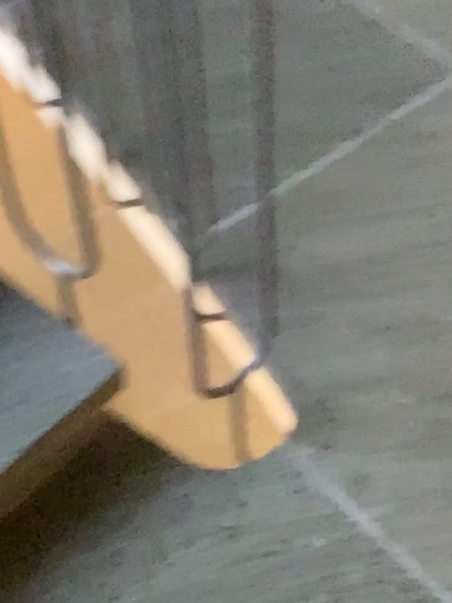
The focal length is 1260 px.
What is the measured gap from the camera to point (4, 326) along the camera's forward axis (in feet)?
5.34

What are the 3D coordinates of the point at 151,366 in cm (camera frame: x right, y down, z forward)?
(-10, 8, 160)

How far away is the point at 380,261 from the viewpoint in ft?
6.05

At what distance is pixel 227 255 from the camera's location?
191 centimetres

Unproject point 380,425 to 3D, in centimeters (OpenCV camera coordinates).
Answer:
(20, 16, 166)

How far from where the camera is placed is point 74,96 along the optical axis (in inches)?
75.3

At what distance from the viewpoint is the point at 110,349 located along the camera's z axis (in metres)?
1.61

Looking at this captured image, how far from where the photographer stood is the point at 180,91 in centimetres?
197

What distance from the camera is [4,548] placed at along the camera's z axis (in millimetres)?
1554

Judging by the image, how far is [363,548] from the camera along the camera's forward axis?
1.53m

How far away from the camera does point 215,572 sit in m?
1.52

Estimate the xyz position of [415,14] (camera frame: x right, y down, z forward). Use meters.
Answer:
(0.32, -0.48, 2.20)
